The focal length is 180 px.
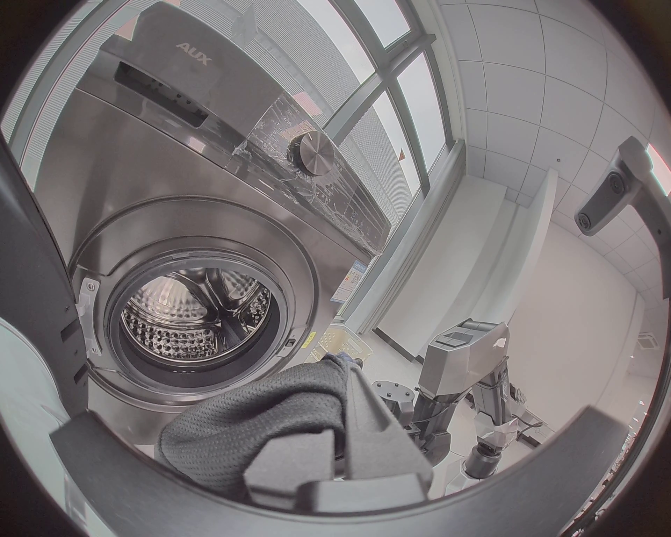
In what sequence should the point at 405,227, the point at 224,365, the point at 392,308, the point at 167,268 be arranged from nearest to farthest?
the point at 167,268 < the point at 224,365 < the point at 405,227 < the point at 392,308

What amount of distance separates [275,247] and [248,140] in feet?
0.49

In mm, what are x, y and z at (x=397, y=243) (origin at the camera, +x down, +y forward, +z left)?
(-281, 2008, -710)

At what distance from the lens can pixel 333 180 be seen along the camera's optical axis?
0.26m

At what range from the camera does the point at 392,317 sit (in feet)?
7.74

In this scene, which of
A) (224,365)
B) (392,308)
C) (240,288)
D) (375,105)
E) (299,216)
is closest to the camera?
(299,216)

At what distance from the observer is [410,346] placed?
2.16m

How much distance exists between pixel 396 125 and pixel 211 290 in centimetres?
170.9

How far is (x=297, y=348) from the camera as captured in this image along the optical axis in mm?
420

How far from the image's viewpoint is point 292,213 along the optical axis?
0.24 meters

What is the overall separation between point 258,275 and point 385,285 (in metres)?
1.81

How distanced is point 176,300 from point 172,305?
0.84 inches

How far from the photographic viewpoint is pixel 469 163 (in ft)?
6.52

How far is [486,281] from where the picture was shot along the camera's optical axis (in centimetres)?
190.3

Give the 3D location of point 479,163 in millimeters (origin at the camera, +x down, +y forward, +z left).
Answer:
(-1443, 1862, -1988)

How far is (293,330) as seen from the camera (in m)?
0.39

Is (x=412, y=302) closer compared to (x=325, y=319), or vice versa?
(x=325, y=319)

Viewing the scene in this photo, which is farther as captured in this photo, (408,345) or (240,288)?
(408,345)

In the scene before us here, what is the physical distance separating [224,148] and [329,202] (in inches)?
6.29

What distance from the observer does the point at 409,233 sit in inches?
76.16

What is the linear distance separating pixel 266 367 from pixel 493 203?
3.06m

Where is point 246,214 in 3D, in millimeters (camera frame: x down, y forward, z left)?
(-67, 209, 111)

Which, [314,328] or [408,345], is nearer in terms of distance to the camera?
[314,328]
